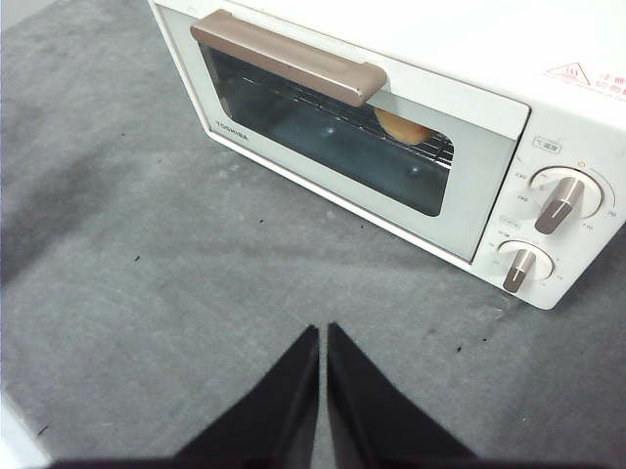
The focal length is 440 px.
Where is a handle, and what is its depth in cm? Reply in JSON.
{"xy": [350, 82], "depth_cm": 24.4}
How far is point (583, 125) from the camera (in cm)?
20.7
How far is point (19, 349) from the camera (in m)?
0.39
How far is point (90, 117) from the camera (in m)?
0.55
